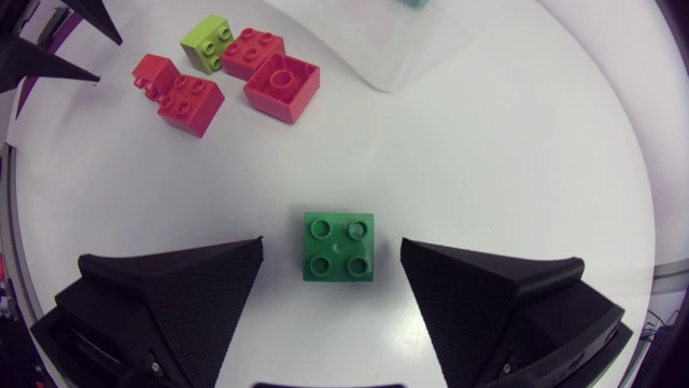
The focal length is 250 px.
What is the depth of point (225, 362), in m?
0.10
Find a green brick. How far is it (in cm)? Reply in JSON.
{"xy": [338, 232], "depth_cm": 10.7}
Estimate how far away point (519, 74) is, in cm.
16.9
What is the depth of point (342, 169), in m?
0.14
